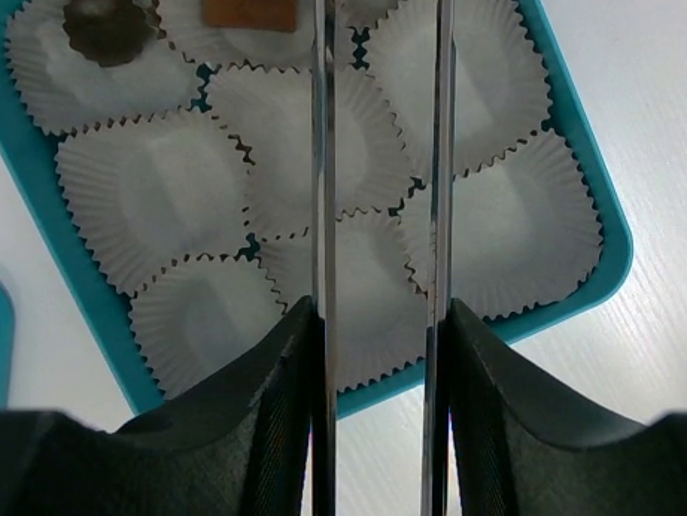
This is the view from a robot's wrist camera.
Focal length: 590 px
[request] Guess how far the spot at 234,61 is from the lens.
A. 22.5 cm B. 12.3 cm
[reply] A
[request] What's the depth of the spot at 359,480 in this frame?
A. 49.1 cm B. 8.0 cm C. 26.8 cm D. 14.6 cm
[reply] C
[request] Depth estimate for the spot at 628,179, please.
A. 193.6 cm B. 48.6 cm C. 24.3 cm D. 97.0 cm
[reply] C
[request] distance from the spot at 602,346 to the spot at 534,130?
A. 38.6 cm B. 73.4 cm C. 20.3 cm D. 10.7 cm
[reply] D
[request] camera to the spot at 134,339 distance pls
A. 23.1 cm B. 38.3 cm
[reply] A
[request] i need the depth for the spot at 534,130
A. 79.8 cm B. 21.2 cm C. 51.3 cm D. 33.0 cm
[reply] B
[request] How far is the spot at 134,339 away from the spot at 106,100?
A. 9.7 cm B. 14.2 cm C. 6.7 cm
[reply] A
